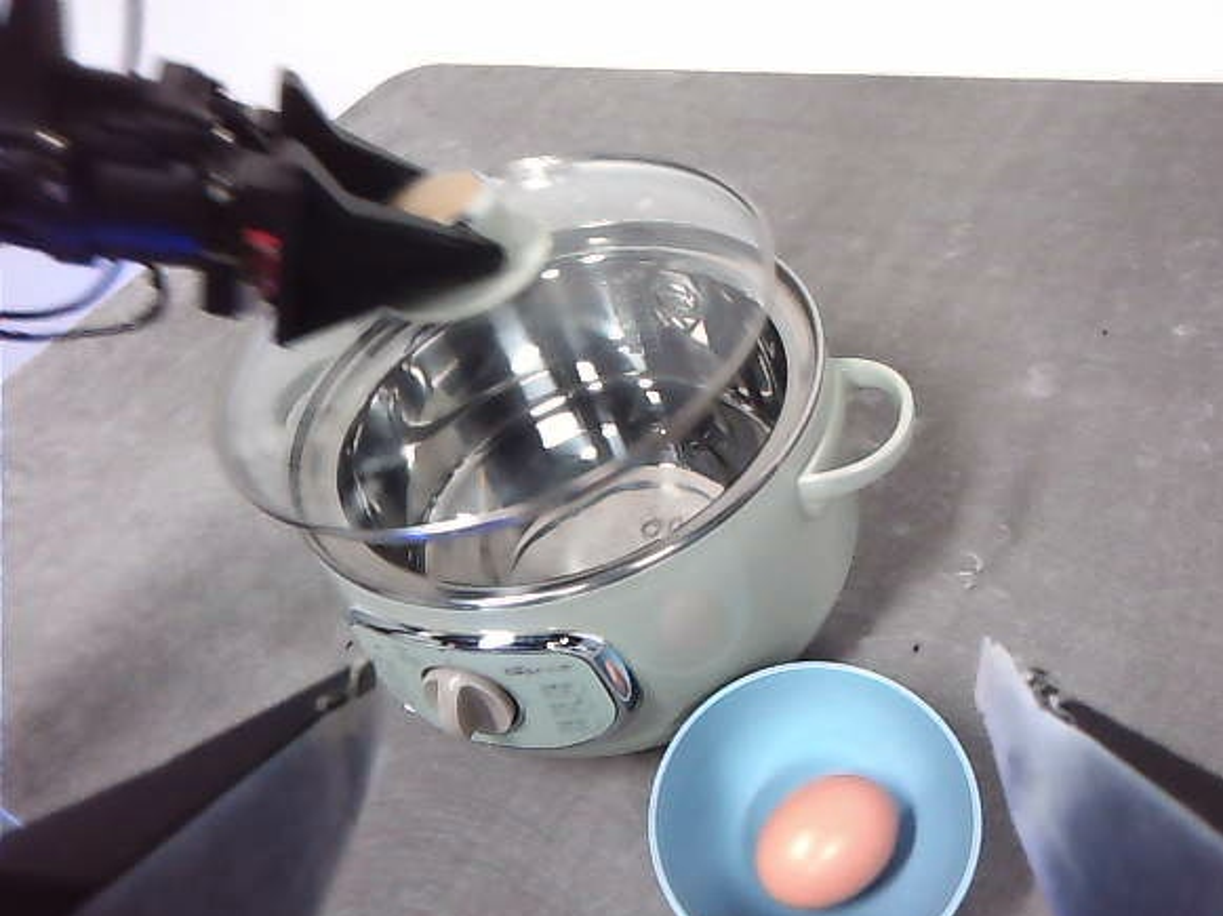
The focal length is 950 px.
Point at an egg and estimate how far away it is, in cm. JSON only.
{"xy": [826, 841], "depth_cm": 35.4}
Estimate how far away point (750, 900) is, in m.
0.37
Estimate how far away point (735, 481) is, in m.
0.35
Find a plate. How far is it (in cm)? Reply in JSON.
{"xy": [695, 790], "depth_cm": 38.1}
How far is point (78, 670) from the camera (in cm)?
54.7
